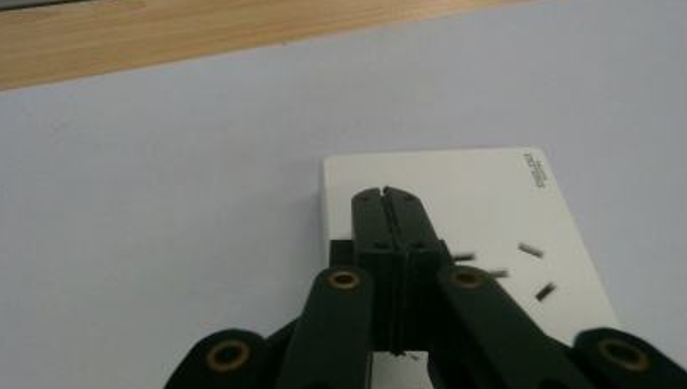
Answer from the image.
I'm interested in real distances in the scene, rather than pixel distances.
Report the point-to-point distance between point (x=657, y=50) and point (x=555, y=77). 0.074 m
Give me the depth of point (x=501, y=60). 0.204 m
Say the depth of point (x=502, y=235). 0.123 m
